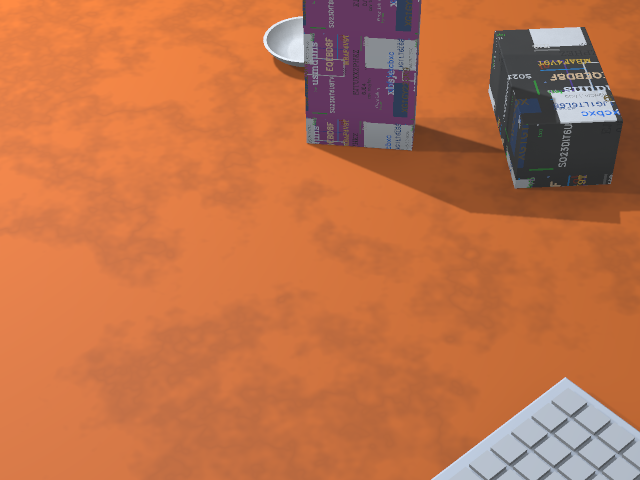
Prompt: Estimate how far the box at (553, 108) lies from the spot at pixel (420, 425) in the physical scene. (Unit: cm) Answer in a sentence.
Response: The distance separating the spot at pixel (420, 425) and the box at (553, 108) is roughly 29.0 cm.

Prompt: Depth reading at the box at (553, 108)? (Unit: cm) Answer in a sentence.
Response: Relative to the camera, the box at (553, 108) sits at a depth of 90.3 cm.

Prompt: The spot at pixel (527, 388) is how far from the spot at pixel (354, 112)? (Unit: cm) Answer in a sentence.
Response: Going straight from the spot at pixel (354, 112) to the spot at pixel (527, 388) covers 28.9 cm.

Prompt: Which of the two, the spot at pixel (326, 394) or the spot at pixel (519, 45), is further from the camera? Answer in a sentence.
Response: Of the spot at pixel (326, 394) and the spot at pixel (519, 45), the one farther from the camera is the spot at pixel (519, 45).

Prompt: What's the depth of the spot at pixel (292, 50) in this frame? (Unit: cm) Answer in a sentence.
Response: The spot at pixel (292, 50) lies at roughly 107.8 cm from the camera.

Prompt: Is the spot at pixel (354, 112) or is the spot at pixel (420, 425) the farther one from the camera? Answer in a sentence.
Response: Of the spot at pixel (354, 112) and the spot at pixel (420, 425), the more distant from the viewpoint is the spot at pixel (354, 112).

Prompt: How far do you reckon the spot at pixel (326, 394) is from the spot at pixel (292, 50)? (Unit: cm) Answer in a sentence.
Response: The vector from the spot at pixel (326, 394) to the spot at pixel (292, 50) has a length of 41.1 cm.

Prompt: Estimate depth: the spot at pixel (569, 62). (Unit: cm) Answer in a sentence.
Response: The spot at pixel (569, 62) is at a depth of 95.0 cm.

